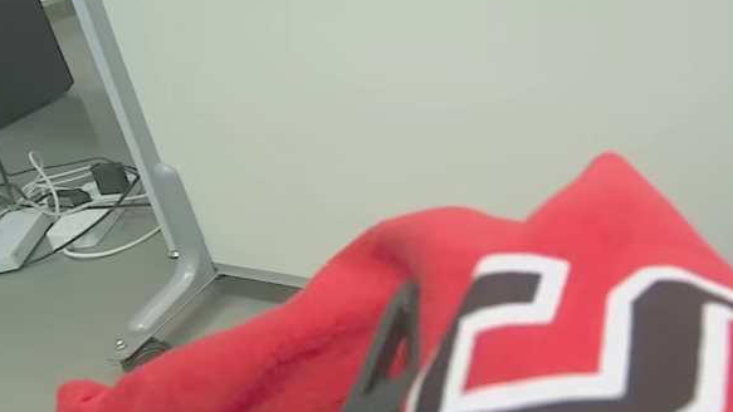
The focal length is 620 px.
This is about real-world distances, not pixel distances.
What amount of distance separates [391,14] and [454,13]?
0.065m

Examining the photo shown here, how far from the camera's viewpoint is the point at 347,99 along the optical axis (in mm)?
695

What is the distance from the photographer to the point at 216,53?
0.743 meters

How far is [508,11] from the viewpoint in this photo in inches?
22.34

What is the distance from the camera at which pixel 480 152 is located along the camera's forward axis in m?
0.652

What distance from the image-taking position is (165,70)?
794 mm

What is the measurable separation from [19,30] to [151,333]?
4.571 ft

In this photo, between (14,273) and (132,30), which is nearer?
(132,30)

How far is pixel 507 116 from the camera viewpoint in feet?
2.031

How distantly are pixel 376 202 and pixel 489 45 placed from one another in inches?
9.55

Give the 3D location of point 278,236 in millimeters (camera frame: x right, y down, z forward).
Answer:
(-119, 44, 863)

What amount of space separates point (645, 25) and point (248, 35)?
16.26 inches

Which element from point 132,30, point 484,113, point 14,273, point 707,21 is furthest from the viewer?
point 14,273

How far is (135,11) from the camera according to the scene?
76.7cm

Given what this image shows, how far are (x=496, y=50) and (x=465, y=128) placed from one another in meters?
0.089

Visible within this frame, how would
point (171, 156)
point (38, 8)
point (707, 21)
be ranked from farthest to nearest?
point (38, 8)
point (171, 156)
point (707, 21)

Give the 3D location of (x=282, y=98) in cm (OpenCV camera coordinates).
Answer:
(-9.4, -12.1, 73.6)

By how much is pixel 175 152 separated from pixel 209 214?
96mm

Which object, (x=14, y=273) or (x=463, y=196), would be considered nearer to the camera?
(x=463, y=196)

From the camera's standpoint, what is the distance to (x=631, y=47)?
0.533 m

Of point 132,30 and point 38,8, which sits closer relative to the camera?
point 132,30

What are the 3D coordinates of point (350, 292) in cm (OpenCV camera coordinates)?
(-0.3, 1.5, 10.4)

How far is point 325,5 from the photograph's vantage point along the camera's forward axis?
2.134 feet
